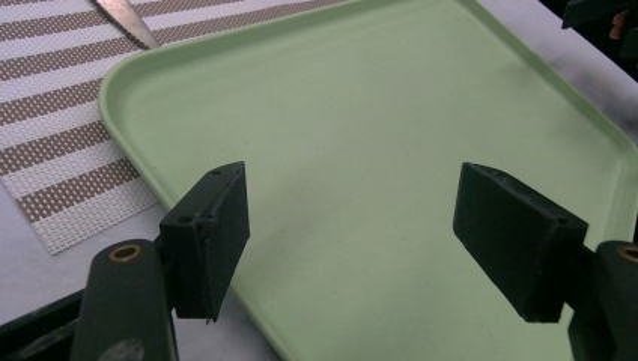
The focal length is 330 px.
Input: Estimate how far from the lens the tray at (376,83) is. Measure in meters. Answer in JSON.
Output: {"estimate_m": 0.228}
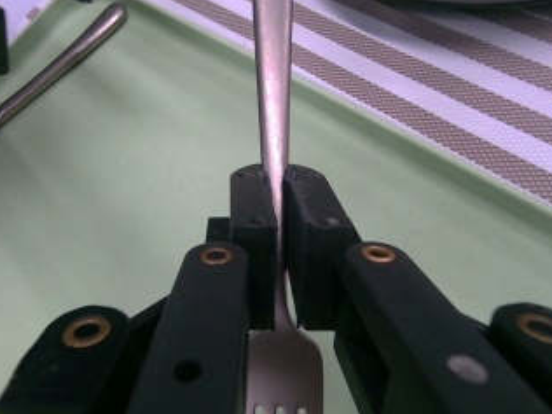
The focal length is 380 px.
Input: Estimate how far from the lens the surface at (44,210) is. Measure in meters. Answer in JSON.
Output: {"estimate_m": 0.204}
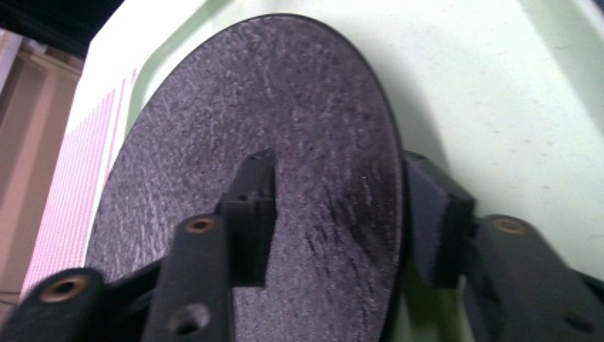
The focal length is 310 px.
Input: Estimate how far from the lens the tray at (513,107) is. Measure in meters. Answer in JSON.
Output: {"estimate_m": 0.092}
